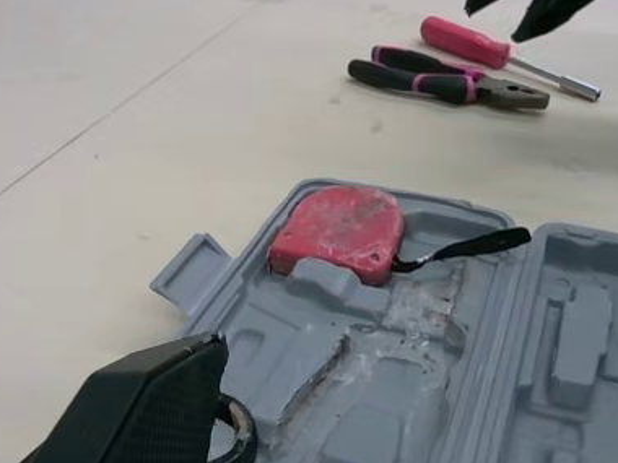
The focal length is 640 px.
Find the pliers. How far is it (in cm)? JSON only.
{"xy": [394, 69], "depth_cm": 49.1}
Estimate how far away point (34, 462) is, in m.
0.062
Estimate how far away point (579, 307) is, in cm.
27.6
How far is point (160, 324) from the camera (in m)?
0.293
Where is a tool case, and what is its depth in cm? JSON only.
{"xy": [462, 402], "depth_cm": 24.1}
